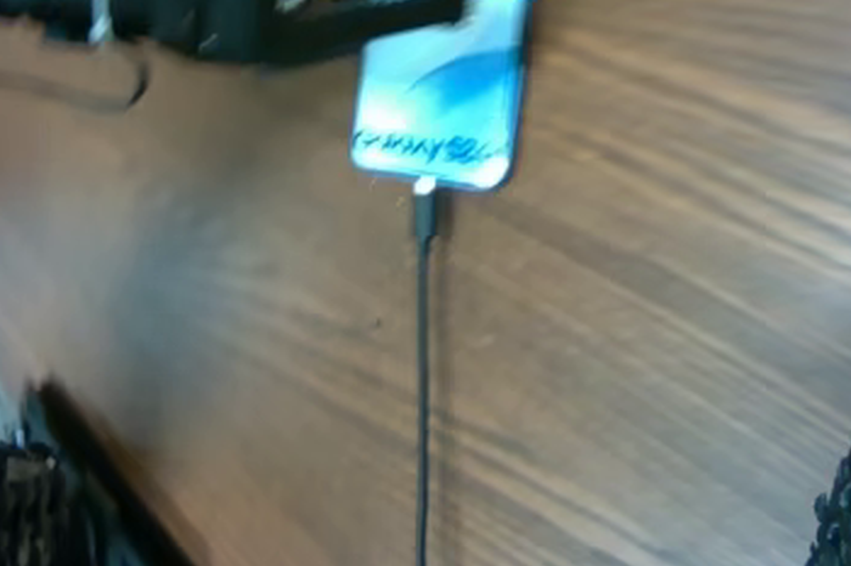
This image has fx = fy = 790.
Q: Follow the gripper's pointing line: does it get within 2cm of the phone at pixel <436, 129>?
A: No.
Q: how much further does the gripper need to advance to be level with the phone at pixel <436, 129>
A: That'd be 0.259m.
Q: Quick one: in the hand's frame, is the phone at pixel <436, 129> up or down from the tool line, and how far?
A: Move the gripper 0.045m down.
